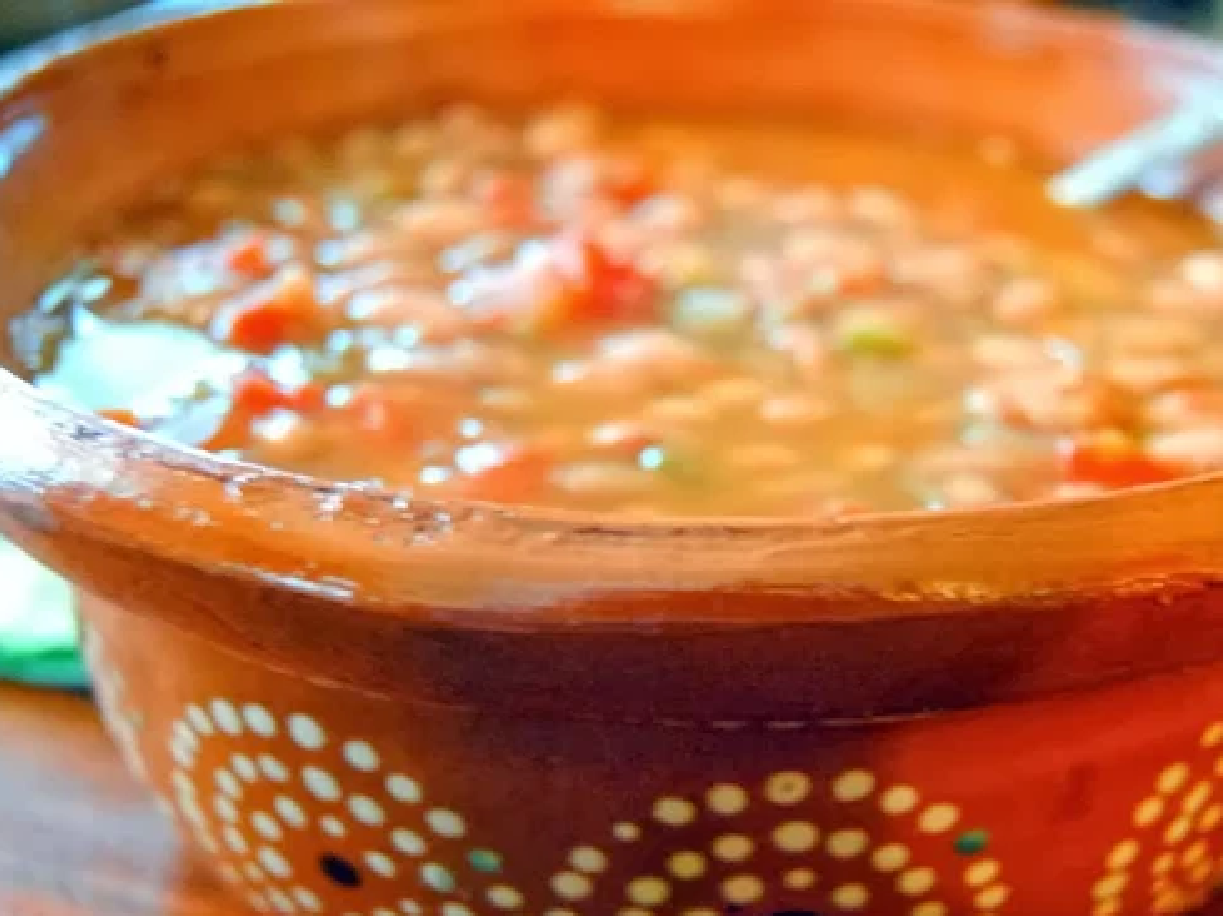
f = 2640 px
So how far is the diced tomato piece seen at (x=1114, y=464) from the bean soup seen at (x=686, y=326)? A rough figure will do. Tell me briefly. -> approx 6 cm
